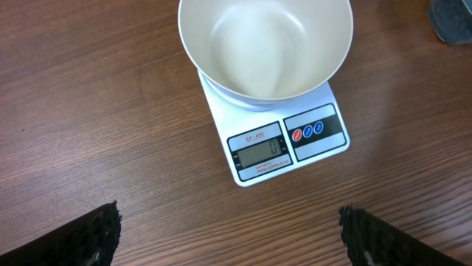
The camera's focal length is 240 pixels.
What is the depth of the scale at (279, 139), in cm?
29.8
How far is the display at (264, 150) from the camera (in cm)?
29.0
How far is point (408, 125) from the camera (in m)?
0.319
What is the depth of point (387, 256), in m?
0.072
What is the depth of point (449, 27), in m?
0.317
